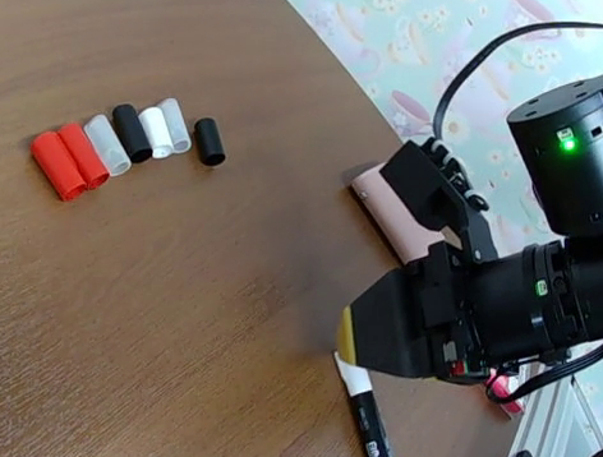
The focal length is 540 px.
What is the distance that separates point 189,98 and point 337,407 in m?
0.236

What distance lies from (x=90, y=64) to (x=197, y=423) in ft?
0.794

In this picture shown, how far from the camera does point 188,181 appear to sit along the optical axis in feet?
1.099

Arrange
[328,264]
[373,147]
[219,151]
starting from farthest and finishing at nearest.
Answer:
[373,147] > [328,264] > [219,151]

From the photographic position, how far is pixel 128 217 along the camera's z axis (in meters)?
0.291

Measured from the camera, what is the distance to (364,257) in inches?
16.40

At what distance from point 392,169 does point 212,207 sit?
0.374 ft

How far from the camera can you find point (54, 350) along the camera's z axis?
224 millimetres

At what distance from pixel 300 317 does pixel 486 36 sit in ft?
1.348

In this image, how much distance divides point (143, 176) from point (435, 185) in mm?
171

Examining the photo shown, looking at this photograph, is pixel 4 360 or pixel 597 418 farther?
pixel 597 418

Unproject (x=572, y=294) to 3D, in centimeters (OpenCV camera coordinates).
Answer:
(13.2, 2.8, 23.4)

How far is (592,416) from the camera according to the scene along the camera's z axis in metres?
0.586

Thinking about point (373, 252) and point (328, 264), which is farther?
point (373, 252)

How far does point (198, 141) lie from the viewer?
35.2 cm

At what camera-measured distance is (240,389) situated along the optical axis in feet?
0.921

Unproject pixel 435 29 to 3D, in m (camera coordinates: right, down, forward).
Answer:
(0.157, -0.234, 0.583)

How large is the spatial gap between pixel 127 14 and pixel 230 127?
5.02 inches

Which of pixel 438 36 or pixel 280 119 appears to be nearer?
pixel 280 119

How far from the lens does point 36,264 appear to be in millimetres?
240

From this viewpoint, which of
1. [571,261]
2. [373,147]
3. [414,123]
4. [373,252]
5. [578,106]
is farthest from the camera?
[414,123]

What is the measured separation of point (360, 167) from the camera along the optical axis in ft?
1.580

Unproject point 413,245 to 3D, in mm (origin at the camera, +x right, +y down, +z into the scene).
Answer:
(93, 13, 444)
